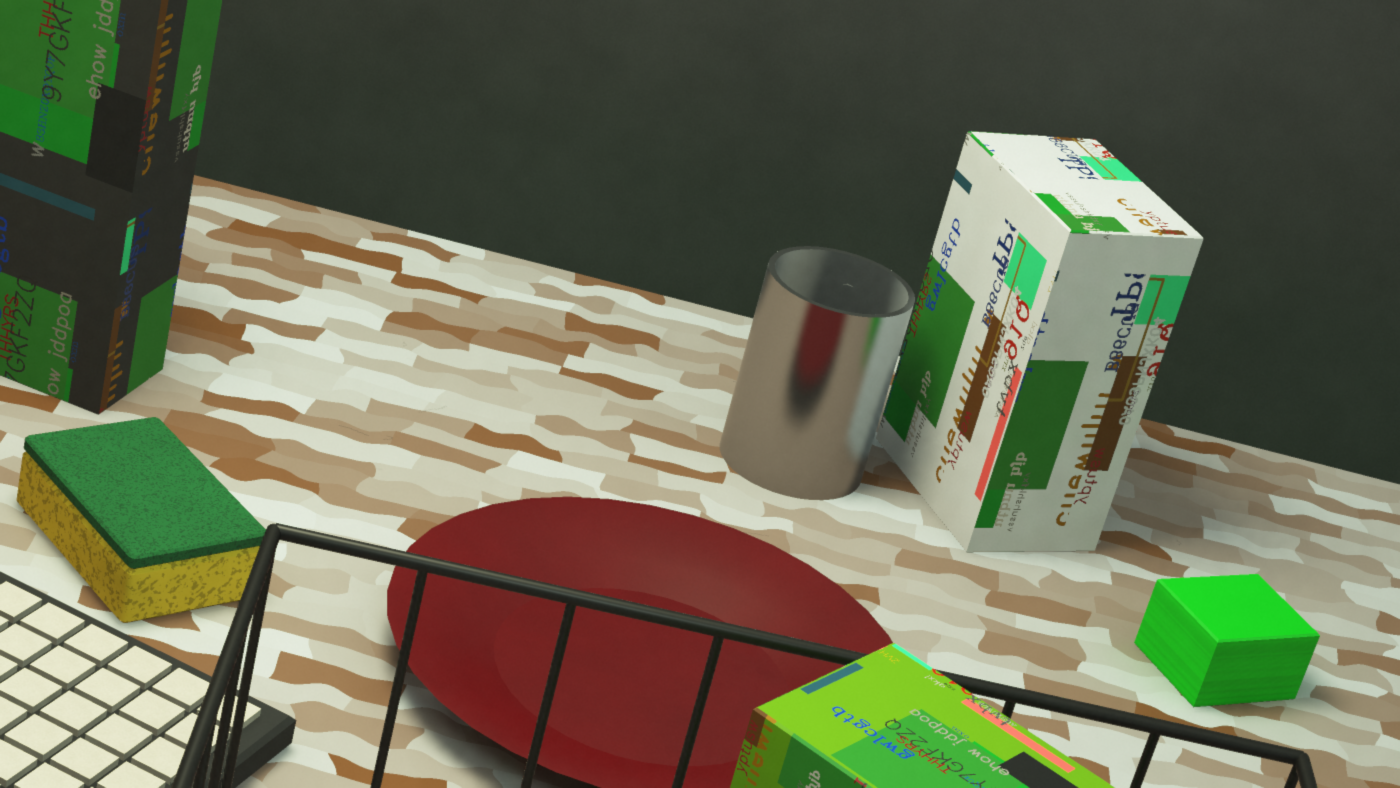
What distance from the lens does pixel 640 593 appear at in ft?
3.647

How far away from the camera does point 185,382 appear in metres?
1.185

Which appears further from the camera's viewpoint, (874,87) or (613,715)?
(874,87)

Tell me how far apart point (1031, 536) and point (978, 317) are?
0.101 m

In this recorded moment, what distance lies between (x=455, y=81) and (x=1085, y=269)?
0.487 m

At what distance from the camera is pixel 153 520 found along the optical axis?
3.364 ft

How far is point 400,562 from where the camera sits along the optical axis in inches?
33.49

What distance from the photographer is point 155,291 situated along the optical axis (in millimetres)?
1152

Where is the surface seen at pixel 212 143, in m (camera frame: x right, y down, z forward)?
(-0.275, -0.142, 1.551)

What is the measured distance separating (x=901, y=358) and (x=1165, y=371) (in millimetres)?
334

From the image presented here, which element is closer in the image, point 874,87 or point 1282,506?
point 1282,506

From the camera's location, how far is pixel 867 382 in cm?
120.1

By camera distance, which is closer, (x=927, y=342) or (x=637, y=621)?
(x=637, y=621)

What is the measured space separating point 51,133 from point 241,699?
1.053 feet

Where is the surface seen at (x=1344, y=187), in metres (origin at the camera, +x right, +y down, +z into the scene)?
(0.351, -0.112, 1.495)

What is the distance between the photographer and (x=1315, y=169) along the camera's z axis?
1493 millimetres

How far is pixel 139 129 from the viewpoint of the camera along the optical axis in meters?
1.085
